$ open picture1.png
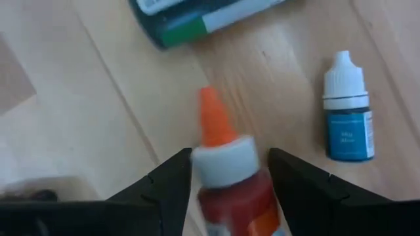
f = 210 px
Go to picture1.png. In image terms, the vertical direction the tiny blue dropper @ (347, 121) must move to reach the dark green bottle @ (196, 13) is up.
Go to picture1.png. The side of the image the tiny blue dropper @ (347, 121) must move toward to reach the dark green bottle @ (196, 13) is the left.
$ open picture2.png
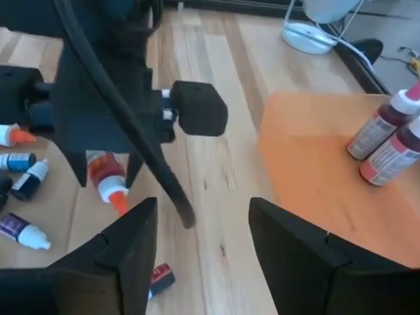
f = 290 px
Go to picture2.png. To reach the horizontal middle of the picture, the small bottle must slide right.
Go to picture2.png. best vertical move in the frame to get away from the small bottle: up
